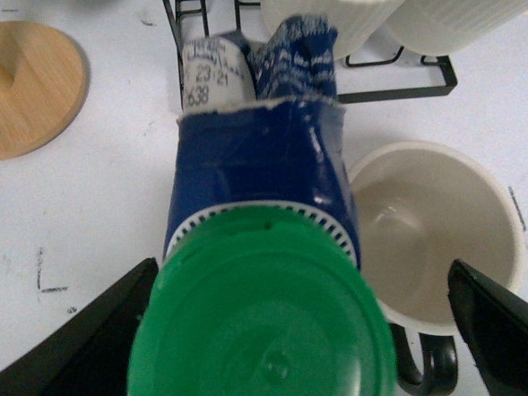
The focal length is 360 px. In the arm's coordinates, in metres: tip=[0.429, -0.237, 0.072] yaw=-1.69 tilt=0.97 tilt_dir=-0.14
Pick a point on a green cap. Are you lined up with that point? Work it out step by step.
Green cap: at (263, 311)
Spot straight below the gripper: (295, 262)
Gap right in the image ≈ -0.011 m
Gap up in the image ≈ -0.017 m
Image right, in the arm's axes = (cos(yaw), sin(yaw)) = (cos(-1.69), sin(-1.69)) = (-0.119, -0.993)
Image up, in the arm's axes = (-sin(yaw), cos(yaw)) = (0.993, -0.119)
Move = gap right × image right + gap up × image up = -0.011 × (-0.119, -0.993) + (-0.017) × (0.993, -0.119) = (-0.016, 0.013) m
Goal = tip + move = (0.429, -0.237) + (-0.016, 0.013) = (0.413, -0.224) m
Length of the move = √((-0.016)² + 0.013²) = 0.021 m
Lined up (within 0.02 m)? 0.021 ≥ 0.02, so no
